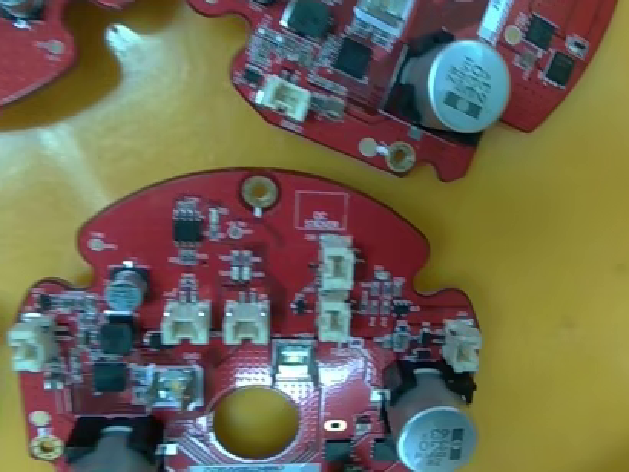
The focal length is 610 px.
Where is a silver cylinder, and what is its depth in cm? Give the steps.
Location: (428, 428)
Edges: (393, 434), (465, 412)
Apparent size = √((465 - 393)² + (434 - 412)²) = 75 px
Real size ≈ 1.4 cm
Depth = focal length × real size / apparent size = 610 × 1.4 / 75 = 11.4 cm
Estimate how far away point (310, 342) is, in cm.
12.1
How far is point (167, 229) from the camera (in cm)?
11.1
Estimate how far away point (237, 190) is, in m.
0.11
